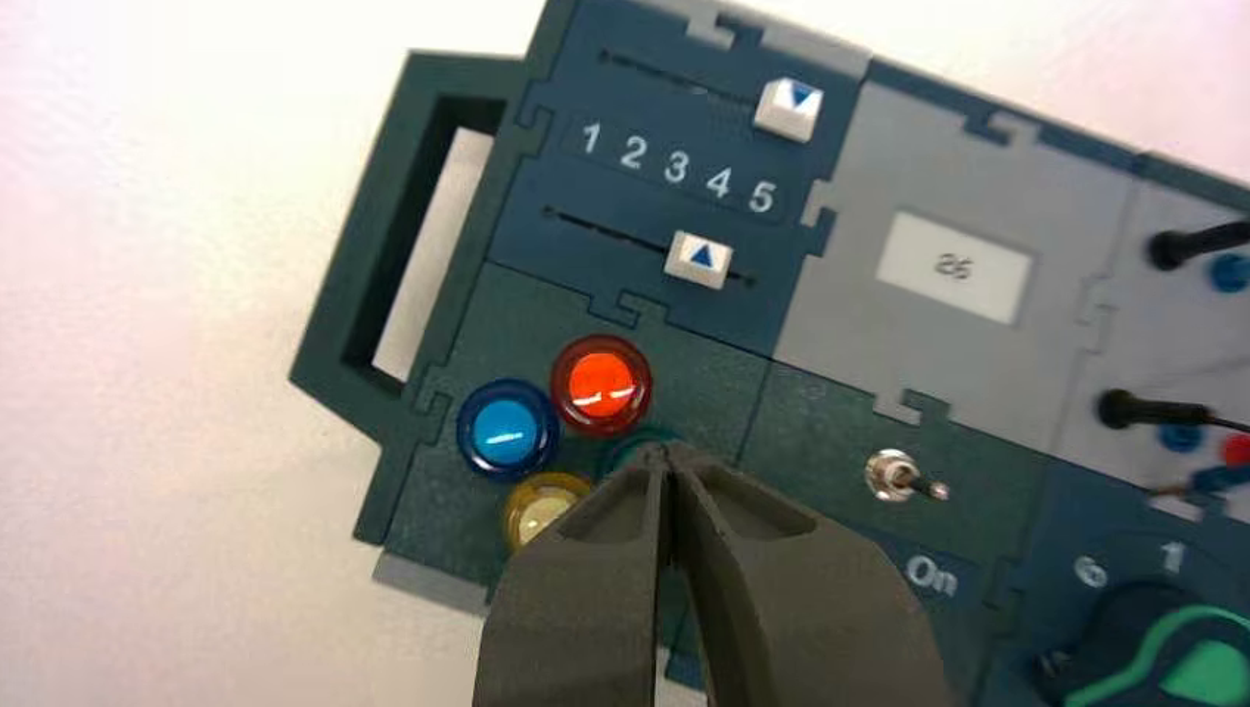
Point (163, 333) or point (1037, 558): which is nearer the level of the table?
point (163, 333)
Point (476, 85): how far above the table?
0.086 metres
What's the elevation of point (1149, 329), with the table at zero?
0.086 metres
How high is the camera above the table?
0.294 metres
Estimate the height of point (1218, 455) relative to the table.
0.087 metres
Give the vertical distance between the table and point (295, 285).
0.000 metres
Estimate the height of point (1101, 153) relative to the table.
0.085 metres
